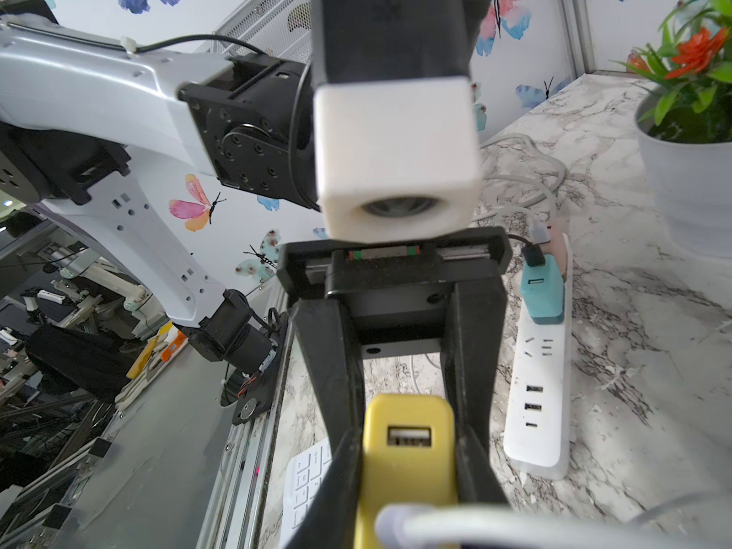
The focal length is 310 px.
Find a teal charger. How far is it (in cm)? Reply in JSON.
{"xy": [542, 290], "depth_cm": 25.4}
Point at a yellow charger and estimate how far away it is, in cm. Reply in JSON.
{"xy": [408, 452], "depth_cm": 7.9}
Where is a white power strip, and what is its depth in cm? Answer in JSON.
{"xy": [536, 422], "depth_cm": 23.2}
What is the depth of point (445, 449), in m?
0.080
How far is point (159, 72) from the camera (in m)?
0.169
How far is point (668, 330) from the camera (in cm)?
24.7
